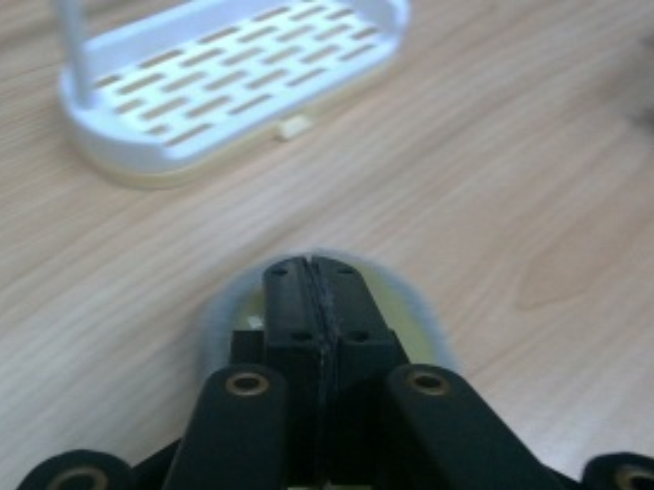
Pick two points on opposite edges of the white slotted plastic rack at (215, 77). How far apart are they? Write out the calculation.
True size ≈ 12.3 cm
Edge pixels: (63, 92), (346, 92)
Size in pixels = 346 - 63 = 283 px
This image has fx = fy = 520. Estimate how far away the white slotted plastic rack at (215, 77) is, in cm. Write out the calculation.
Depth = focal length · true size / size in pixels = 520 · 12.3 / 283 = 22.6 cm
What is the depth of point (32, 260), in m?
0.193
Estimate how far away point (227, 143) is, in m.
0.213
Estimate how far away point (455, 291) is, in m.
0.202
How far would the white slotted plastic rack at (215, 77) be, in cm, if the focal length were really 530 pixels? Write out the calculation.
Depth = focal length · true size / size in pixels = 530 · 12.3 / 283 = 23.0 cm
